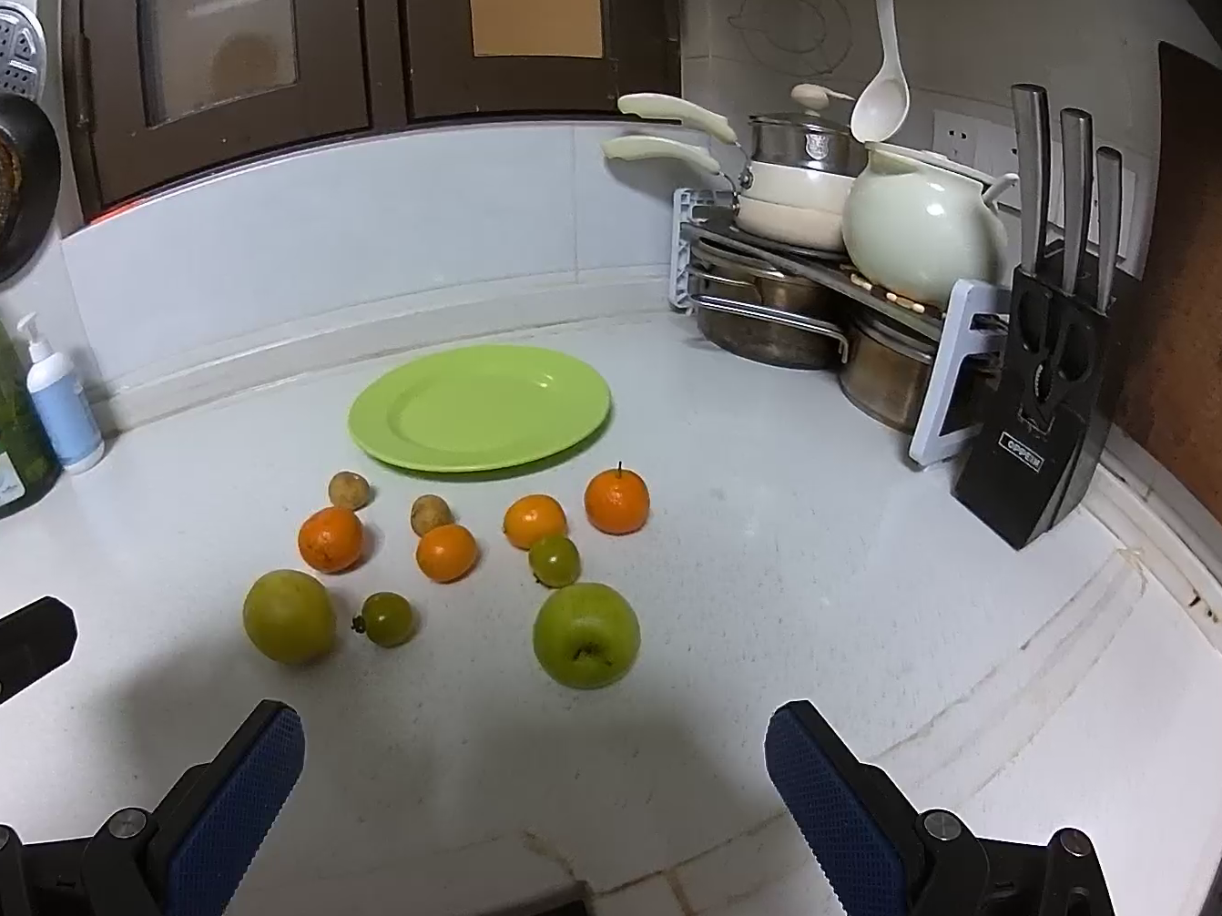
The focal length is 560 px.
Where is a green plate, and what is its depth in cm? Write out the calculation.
Location: (473, 409)
Edges: (348, 423), (609, 394)
Span in the image = sqrt((609 - 348)^2 + (423 - 394)^2) = 263 px
Real span: about 22.2 cm
Depth = focal length * real span / span in the image = 560 * 22.2 / 263 = 47.3 cm
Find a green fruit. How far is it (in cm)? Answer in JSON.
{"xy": [287, 606], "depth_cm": 26.0}
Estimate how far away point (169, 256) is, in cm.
45.6
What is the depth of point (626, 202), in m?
0.593
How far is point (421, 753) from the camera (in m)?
0.244
